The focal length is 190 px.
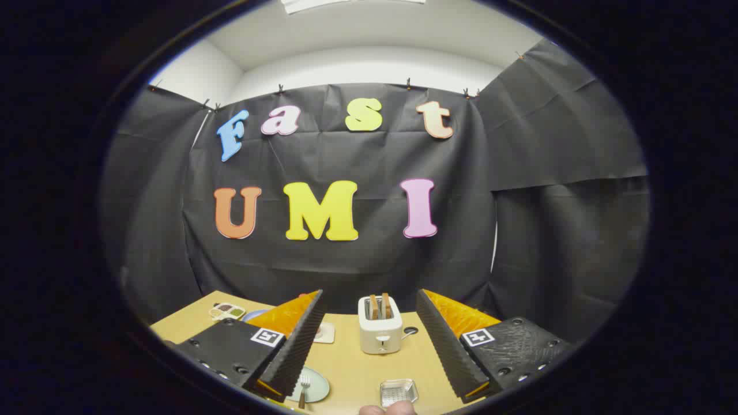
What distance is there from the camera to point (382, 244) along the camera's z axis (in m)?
0.833

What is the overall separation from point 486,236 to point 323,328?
2.927ft

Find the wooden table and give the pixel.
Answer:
(352, 369)

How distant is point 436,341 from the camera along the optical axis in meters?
0.085

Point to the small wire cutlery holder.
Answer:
(398, 391)

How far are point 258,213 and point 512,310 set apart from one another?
1.366 meters

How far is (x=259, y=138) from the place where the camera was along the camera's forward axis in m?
0.843

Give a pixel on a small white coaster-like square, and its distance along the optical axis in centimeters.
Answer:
[324,332], 52.9 centimeters

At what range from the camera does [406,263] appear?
836 mm

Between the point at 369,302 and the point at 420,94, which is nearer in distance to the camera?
the point at 369,302

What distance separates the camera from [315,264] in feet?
2.635

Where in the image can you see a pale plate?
(314,387)

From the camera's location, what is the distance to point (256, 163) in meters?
0.828

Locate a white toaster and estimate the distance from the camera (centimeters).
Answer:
(380, 331), 39.0 centimeters

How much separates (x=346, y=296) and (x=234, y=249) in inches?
25.70

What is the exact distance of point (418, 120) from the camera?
92.5 cm

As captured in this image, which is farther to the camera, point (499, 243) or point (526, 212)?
point (499, 243)

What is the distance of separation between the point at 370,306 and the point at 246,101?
5.274 ft

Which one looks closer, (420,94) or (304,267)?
(304,267)

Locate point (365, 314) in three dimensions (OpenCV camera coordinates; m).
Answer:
(-0.028, 0.358, 0.476)

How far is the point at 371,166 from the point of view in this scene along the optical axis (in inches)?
34.62

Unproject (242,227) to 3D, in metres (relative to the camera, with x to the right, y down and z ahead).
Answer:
(-0.684, 0.096, 0.781)

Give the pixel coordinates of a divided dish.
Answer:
(227, 311)
